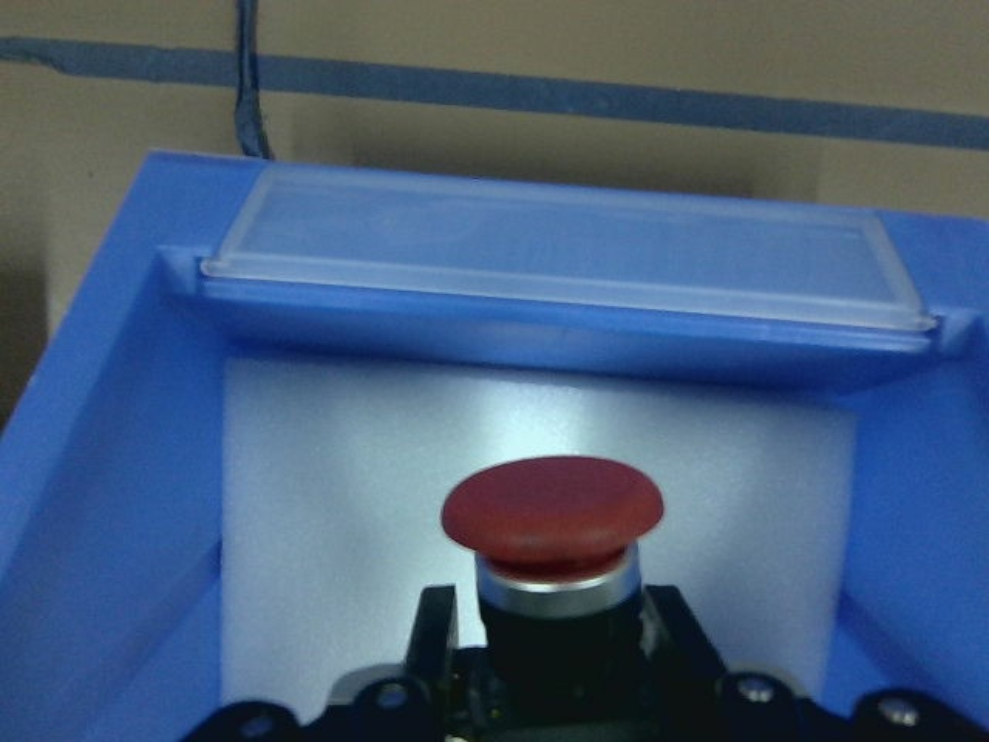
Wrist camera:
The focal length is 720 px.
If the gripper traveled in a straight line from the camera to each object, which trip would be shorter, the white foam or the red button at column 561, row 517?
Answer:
The red button
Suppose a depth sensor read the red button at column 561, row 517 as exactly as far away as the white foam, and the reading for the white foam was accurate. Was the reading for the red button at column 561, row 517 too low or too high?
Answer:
Too high
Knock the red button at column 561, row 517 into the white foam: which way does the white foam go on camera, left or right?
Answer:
Left
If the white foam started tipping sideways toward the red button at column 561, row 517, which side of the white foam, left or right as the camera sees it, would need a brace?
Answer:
Right
